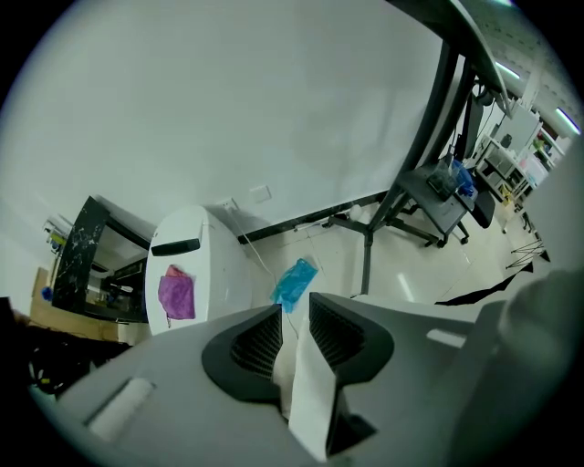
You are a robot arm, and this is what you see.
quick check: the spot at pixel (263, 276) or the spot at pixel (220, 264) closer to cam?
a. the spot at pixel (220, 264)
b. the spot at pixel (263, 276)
a

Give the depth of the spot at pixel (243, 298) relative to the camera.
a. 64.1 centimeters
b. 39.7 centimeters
a

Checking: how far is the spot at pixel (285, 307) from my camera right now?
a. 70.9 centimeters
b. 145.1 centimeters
a

